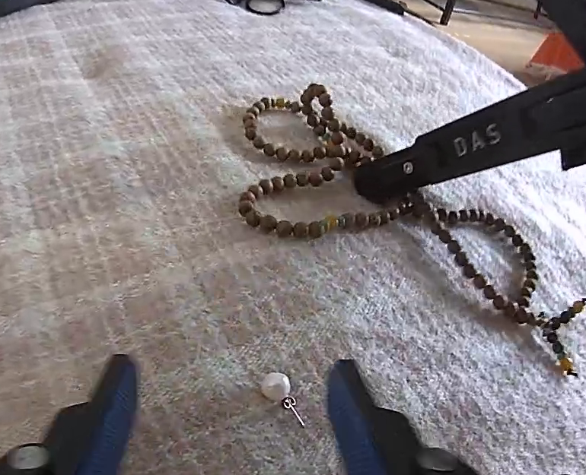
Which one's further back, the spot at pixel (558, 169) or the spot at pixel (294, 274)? spot at pixel (558, 169)
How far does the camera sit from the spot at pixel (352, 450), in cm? 9.0
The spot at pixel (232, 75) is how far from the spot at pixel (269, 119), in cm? 5.2
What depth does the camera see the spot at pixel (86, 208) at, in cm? 17.3
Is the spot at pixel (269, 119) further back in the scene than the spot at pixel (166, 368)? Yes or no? Yes
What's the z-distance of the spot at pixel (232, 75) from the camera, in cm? 27.2
